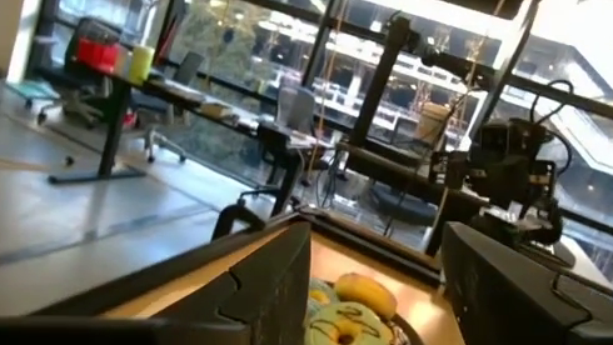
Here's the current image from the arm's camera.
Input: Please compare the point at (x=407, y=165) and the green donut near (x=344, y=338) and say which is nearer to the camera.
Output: green donut near (x=344, y=338)
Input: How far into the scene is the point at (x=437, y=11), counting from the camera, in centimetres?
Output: 327.5
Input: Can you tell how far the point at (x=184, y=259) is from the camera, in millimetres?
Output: 513
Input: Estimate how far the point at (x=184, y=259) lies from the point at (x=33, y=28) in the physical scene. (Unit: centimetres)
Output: 507.1
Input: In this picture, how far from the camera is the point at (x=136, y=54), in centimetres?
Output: 248.4
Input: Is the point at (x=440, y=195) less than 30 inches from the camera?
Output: nope
